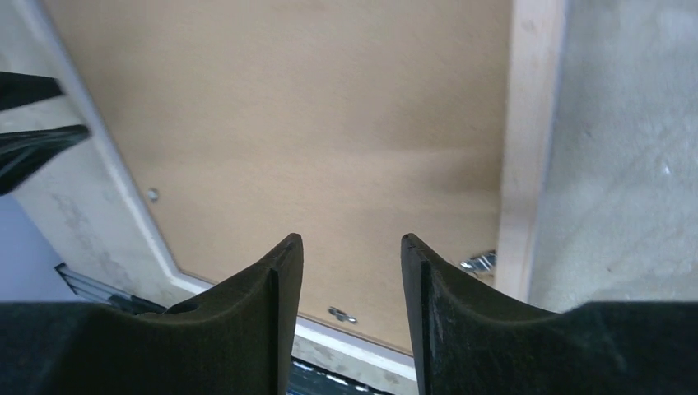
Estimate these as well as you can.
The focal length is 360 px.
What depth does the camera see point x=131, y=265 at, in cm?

46.8

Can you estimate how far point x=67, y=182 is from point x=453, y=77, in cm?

47.9

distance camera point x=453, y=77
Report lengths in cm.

14.8

